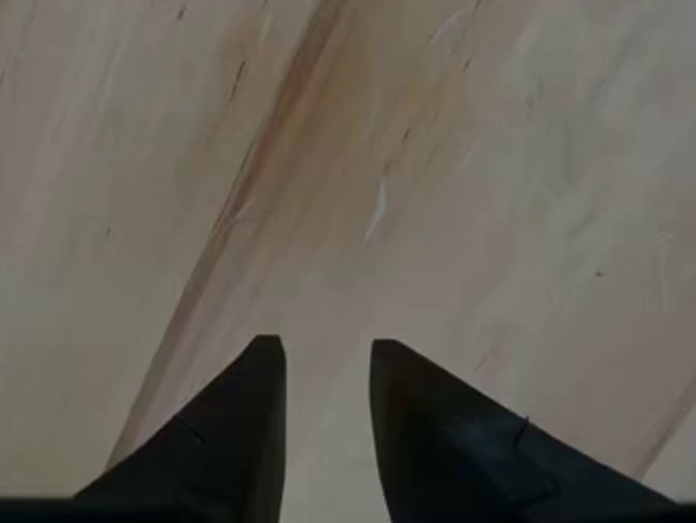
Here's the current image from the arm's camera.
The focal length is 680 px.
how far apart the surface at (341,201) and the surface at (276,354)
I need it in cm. 7.7 centimeters
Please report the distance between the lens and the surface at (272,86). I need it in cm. 15.7 centimeters
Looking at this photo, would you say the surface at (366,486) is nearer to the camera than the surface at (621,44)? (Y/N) N
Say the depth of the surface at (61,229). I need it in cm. 16.0 centimeters
